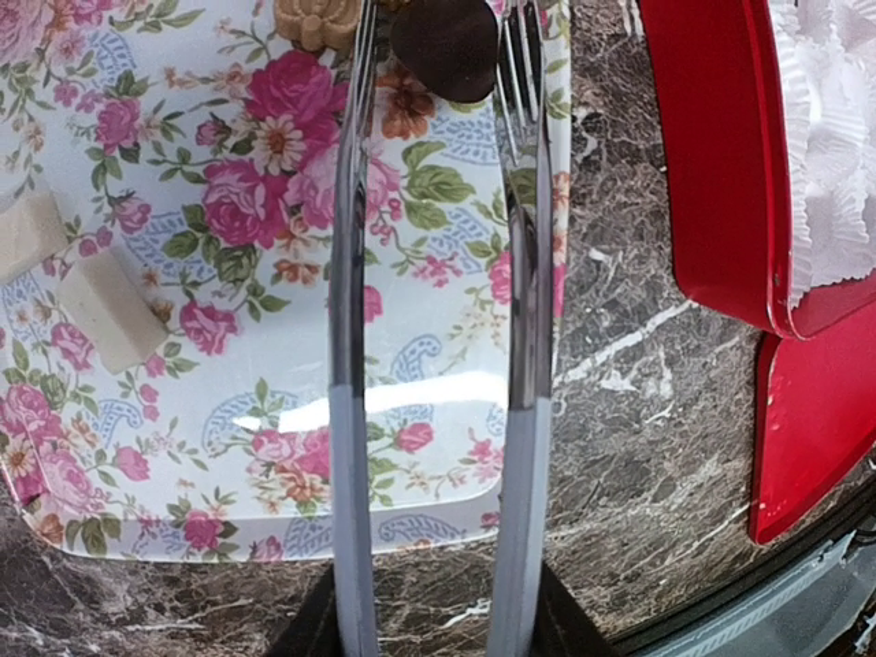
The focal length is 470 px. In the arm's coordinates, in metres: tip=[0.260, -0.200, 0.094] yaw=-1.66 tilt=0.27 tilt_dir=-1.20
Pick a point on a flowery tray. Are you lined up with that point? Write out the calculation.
Flowery tray: at (178, 130)
Going straight down, the gripper lands at: (383, 421)
Gap right in the picture ~ -0.059 m
Gap up in the picture ~ 0.102 m
Picture right, in the arm's axes = (cos(yaw), sin(yaw)) = (cos(-1.66), sin(-1.66)) = (-0.089, -0.996)
Picture up, in the arm's axes = (-sin(yaw), cos(yaw)) = (0.996, -0.089)
Move = gap right * picture right + gap up * picture up = -0.059 * (-0.089, -0.996) + 0.102 * (0.996, -0.089) = (0.107, 0.050) m
New position = tip + move = (0.260, -0.200) + (0.107, 0.050) = (0.367, -0.150) m
Length of the move = sqrt(0.107**2 + 0.050**2) = 0.118 m
Lined up (within 0.02 m)? 0.118 >= 0.02, so no
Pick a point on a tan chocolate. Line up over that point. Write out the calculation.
Tan chocolate: at (315, 23)
Going straight down, the gripper lands at: (383, 421)
Gap right in the picture ~ -0.016 m
Gap up in the picture ~ 0.127 m
Picture right, in the arm's axes = (cos(yaw), sin(yaw)) = (cos(-1.66), sin(-1.66)) = (-0.089, -0.996)
Picture up, in the arm's axes = (-sin(yaw), cos(yaw)) = (0.996, -0.089)
Move = gap right * picture right + gap up * picture up = -0.016 * (-0.089, -0.996) + 0.127 * (0.996, -0.089) = (0.128, 0.005) m
New position = tip + move = (0.260, -0.200) + (0.128, 0.005) = (0.388, -0.195) m
Length of the move = sqrt(0.128**2 + 0.005**2) = 0.128 m
Lined up before moving (within 0.02 m)? 0.128 >= 0.02, so no
